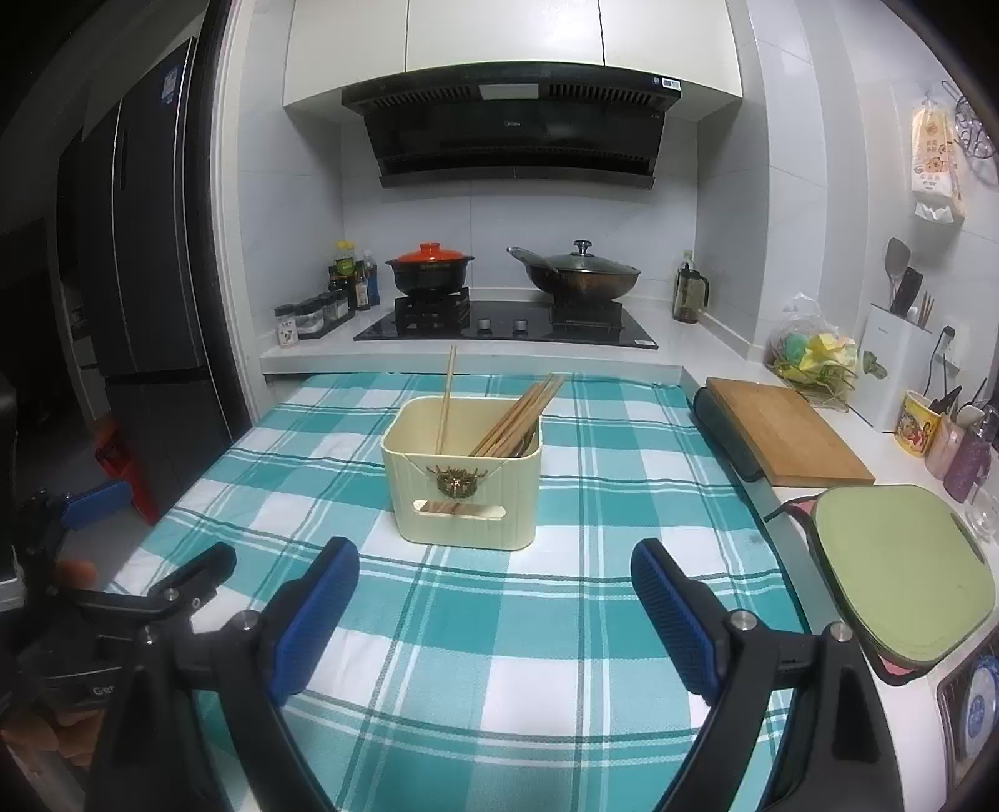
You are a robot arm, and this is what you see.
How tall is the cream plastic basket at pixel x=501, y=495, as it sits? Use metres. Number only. 0.121
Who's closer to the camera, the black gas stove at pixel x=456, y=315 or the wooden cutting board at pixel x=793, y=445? wooden cutting board
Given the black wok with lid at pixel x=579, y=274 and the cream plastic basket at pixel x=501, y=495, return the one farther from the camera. black wok with lid
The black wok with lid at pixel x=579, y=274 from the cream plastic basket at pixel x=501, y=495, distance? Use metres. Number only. 0.679
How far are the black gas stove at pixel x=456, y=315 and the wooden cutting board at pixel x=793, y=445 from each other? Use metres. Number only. 0.862
